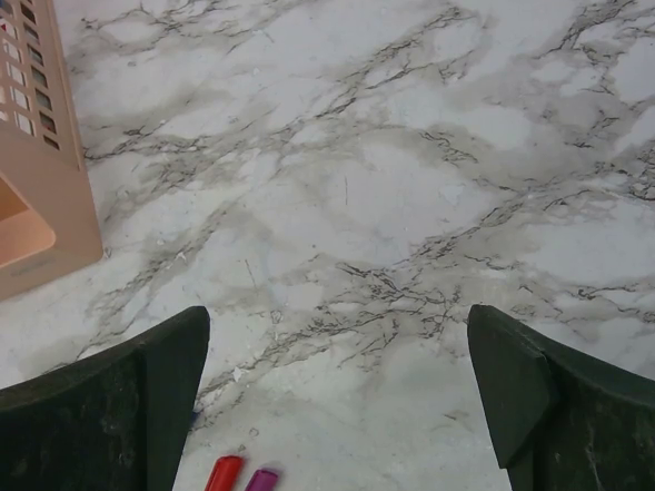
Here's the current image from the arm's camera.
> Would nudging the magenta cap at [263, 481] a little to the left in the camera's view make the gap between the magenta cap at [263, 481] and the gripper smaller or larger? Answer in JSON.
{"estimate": "larger"}
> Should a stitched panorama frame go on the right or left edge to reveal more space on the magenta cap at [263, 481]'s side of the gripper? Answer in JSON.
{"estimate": "left"}
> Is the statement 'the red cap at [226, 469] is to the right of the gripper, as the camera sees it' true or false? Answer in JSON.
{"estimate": "false"}
